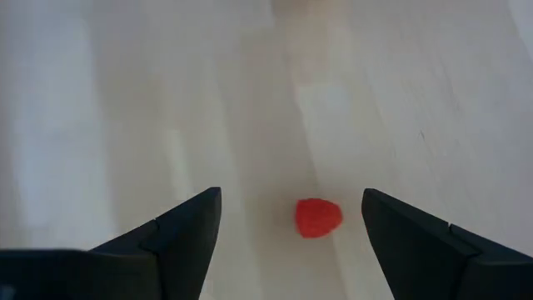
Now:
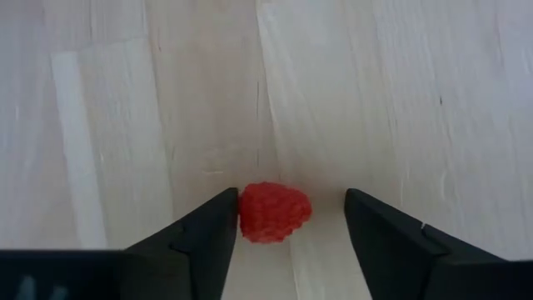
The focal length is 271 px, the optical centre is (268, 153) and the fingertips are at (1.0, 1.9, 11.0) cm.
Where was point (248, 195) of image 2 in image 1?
[301, 205]
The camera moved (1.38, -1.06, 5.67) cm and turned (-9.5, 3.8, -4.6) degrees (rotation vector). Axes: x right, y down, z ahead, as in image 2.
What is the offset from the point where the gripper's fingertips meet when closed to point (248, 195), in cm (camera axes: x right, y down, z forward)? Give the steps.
In image 1: (301, 205)
Lens distortion: small
Without the rotation = (301, 205) rotated by (9.5, -3.8, 4.6) degrees = (280, 161)
Shift in y = 161 − 195 = -34 px
Pixels from centre = 161 − 153 = 8 px
Depth = (focal length × move down − pixels from centre × move ahead) ÷ shift = (271 × (-1.06) − 8 × 5.67) ÷ (-34) = (-287.26 − 45.36) ÷ (-34) = -332.62 ÷ (-34) = 9.8 cm
Right of the camera = (x − centre x) × depth ÷ focal length = (248 − 268) × 9.8 ÷ 271 = -0.7 cm
Down from the camera = (y − centre y) × depth ÷ focal length = (195 − 153) × 9.8 ÷ 271 = 1.5 cm
Offset = (right, down, depth) − fingertips = (-0.7, 1.5, 9.8) − (1.0, 1.9, 11.0) = (-1.7, -0.4, -1.2) cm
Would the fingertips close on that exact spot? yes
